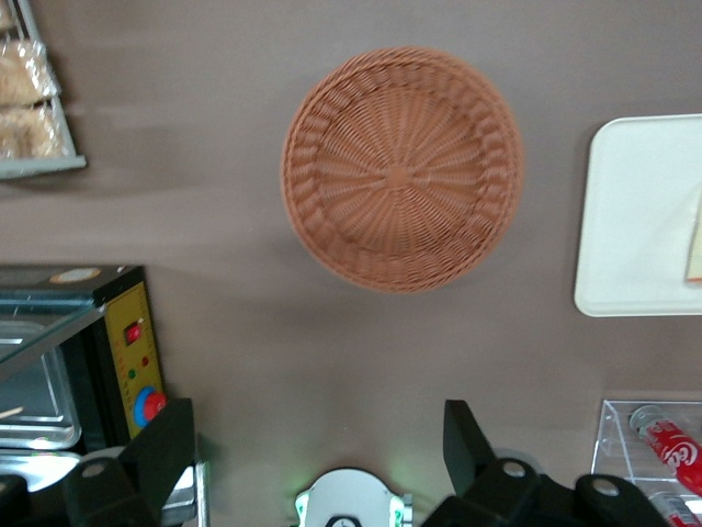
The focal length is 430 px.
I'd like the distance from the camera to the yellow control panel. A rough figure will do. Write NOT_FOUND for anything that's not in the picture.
60 centimetres

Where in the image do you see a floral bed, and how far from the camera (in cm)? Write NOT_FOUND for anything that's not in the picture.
NOT_FOUND

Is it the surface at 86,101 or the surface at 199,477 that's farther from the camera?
the surface at 199,477

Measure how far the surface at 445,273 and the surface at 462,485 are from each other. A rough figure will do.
45 centimetres

